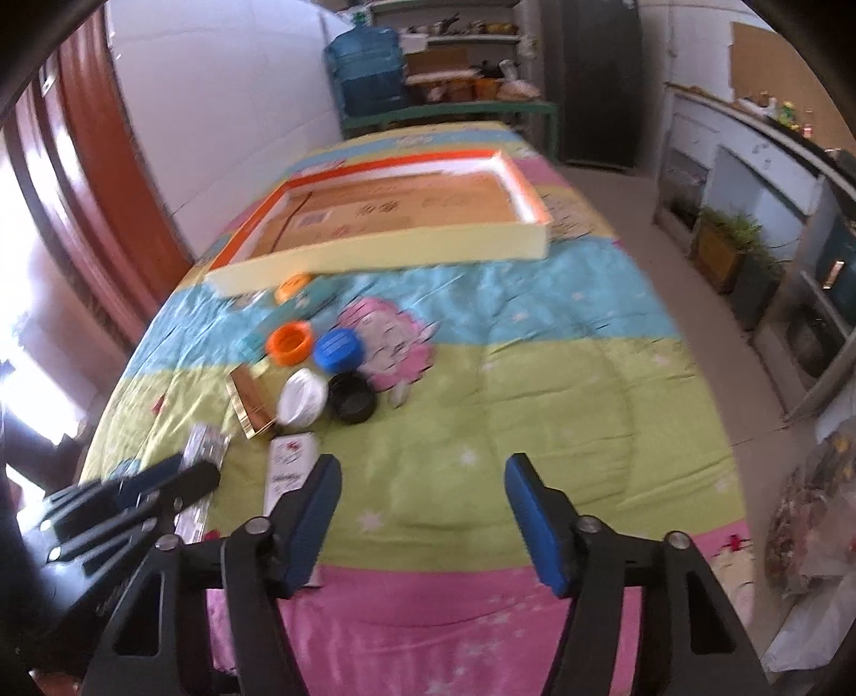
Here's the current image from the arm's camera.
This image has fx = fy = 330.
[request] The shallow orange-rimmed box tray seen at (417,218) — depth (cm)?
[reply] 29.6 cm.
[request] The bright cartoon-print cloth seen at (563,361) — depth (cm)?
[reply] 17.8 cm.
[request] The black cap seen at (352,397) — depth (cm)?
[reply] 17.0 cm.
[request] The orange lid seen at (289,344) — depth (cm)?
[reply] 20.9 cm.
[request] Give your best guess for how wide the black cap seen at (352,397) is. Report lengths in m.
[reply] 0.024 m.
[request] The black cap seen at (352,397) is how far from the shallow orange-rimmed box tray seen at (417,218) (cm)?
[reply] 20.9 cm.
